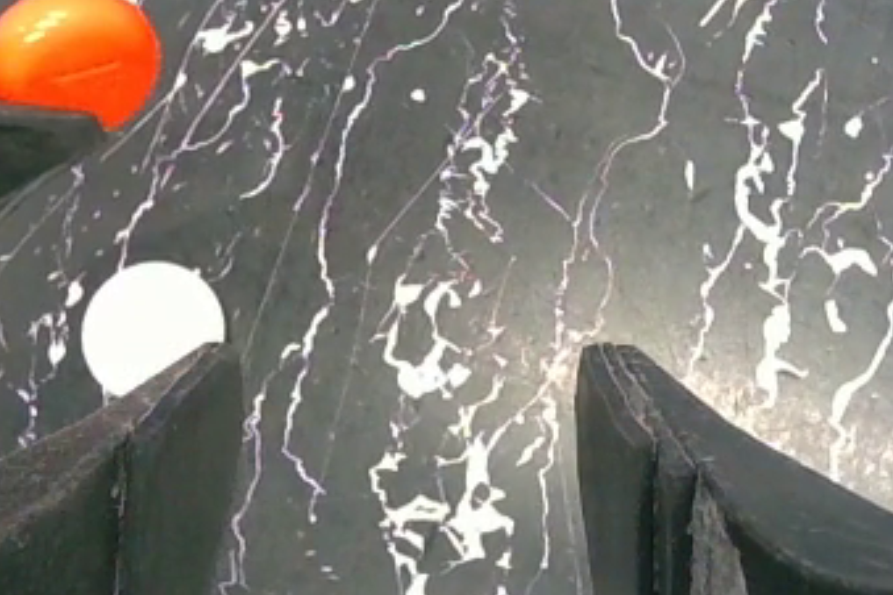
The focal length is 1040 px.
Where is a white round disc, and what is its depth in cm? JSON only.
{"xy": [154, 314], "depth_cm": 36.1}
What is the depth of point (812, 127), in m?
0.364
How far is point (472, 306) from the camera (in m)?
0.365
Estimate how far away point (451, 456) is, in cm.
35.5
